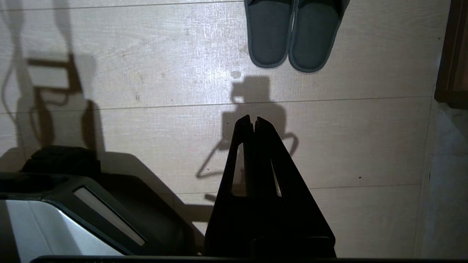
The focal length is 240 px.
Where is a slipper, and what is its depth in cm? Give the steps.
Location: (319, 14)
Edges: (292, 32), (335, 37)
Apparent span = √((335 - 292)² + (37 - 32)²) = 43 px
True span ≈ 8.3 cm
Depth = focal length · true span / apparent span = 240 · 8.3 / 43 = 46.3 cm
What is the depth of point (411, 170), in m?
0.526
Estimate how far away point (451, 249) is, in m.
0.565
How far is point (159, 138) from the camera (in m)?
0.507
